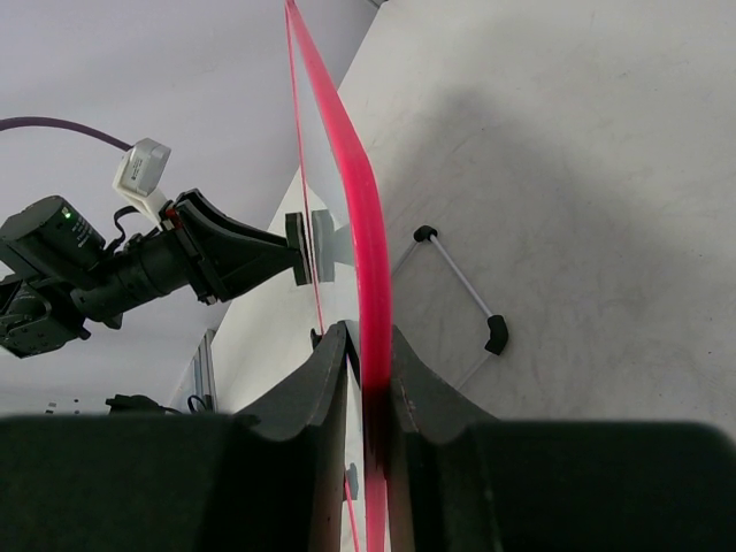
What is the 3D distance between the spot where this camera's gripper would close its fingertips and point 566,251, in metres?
0.177

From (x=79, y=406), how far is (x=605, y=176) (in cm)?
70.6

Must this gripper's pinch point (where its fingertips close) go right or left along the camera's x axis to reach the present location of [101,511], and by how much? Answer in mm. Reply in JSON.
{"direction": "left", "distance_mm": 16}

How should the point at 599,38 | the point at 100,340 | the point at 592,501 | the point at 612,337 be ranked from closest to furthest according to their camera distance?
the point at 592,501 < the point at 612,337 < the point at 599,38 < the point at 100,340

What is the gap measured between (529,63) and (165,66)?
0.615m

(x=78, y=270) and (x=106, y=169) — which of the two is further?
(x=106, y=169)

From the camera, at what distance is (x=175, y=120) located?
76.5 cm

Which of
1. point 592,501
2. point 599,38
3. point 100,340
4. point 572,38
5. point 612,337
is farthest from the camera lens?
point 100,340

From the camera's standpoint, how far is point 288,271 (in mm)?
667

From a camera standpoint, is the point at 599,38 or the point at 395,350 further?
the point at 599,38

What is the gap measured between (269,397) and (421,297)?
296 mm

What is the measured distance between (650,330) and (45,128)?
861 millimetres

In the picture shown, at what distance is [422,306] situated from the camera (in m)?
0.371

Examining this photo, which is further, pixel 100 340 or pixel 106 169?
pixel 100 340

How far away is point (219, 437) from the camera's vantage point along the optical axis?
1.32 inches

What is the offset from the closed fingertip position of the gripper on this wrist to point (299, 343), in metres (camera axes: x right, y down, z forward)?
(-0.084, 0.057, 0.398)

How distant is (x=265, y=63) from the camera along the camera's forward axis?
30.53 inches

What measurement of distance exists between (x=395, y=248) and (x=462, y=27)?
0.265m

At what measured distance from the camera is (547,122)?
1.068 ft

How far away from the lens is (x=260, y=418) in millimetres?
72

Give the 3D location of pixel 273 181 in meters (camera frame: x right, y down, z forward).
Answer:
(-0.185, -0.194, 0.861)

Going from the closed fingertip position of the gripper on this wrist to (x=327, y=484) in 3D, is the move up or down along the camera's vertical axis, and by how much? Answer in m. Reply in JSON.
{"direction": "down", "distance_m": 0.017}

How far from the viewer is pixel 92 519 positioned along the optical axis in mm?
28

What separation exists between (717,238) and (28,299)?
1.671 feet

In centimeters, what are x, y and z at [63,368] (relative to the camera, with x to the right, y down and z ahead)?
(-60.9, 17.3, 88.6)

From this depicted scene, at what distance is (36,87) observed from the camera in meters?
0.684

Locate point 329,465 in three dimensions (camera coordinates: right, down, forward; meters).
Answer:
(-0.007, 0.032, 0.078)
